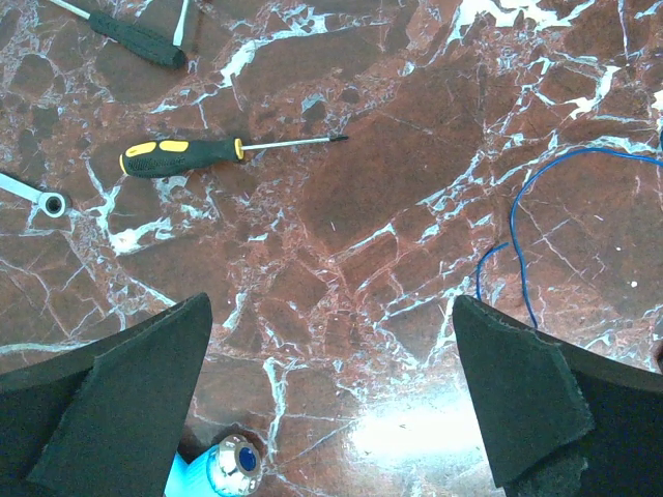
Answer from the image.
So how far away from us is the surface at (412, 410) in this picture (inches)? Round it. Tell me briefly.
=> The camera is separated from the surface at (412, 410) by 11 inches.
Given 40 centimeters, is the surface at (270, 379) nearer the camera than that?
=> yes
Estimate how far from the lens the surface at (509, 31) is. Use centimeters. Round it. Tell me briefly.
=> In this image, the depth of the surface at (509, 31) is roughly 27 centimeters.
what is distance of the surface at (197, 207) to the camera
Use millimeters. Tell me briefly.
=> The surface at (197, 207) lies at roughly 295 millimeters from the camera.
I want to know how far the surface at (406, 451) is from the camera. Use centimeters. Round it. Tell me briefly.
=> The estimated depth of the surface at (406, 451) from the camera is 28 centimeters.
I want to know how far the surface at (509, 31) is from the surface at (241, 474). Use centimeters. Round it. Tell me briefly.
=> The surface at (509, 31) and the surface at (241, 474) sit about 34 centimeters from each other.
